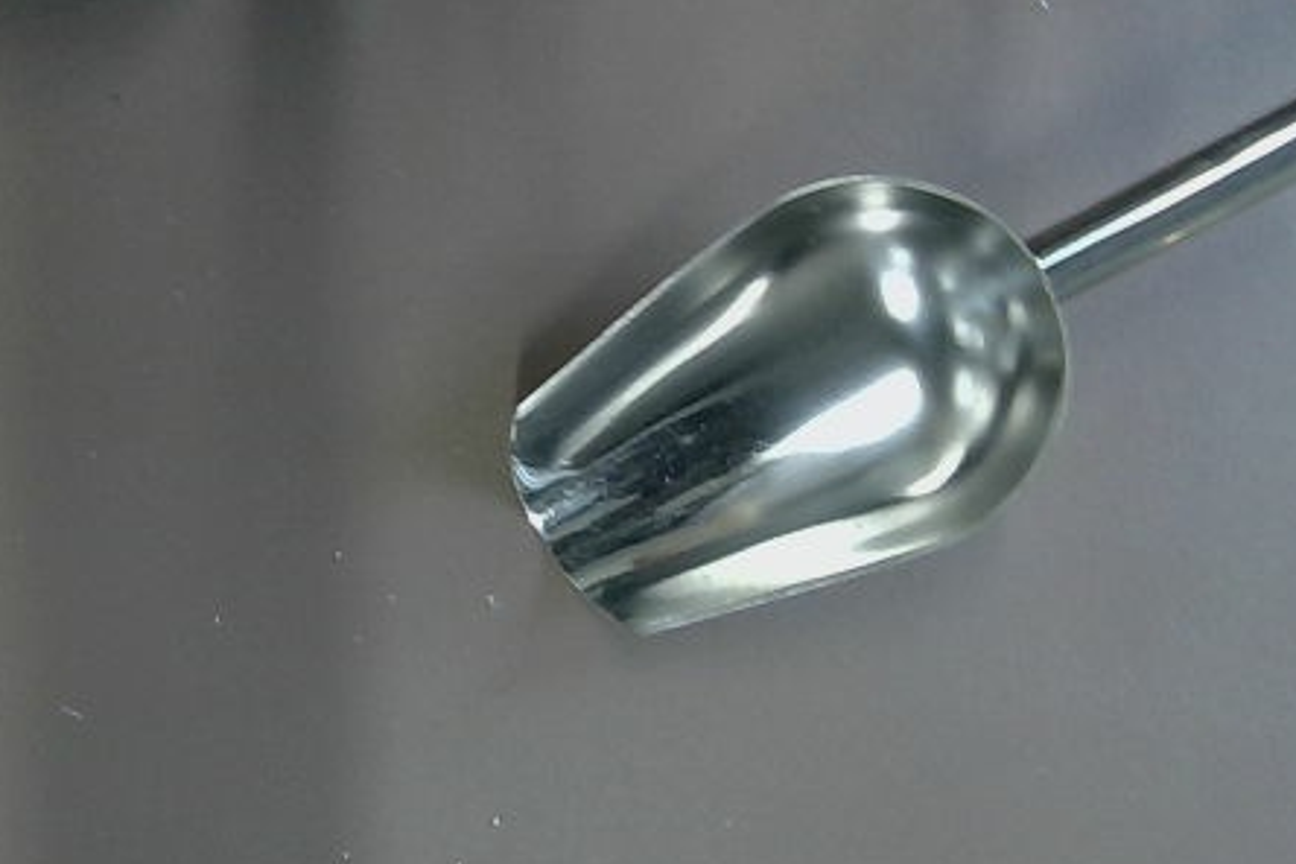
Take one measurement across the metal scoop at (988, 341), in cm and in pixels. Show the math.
Physical size ≈ 7.8 cm
Endpoints: (880, 178), (1050, 433)
Size in pixels = √((1050 − 880)² + (433 − 178)²) = 306 px
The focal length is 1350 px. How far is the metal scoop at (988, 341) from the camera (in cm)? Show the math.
Distance from the camera = focal length × physical size / size in pixels = 1350 × 7.8 / 306 = 34.4 cm
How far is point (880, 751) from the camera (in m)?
0.387
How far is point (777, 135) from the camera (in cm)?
37.5
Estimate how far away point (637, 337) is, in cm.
35.0
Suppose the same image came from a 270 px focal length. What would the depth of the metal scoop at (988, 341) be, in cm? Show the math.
Distance from the camera = focal length × physical size / size in pixels = 270 × 7.8 / 306 = 6.9 cm
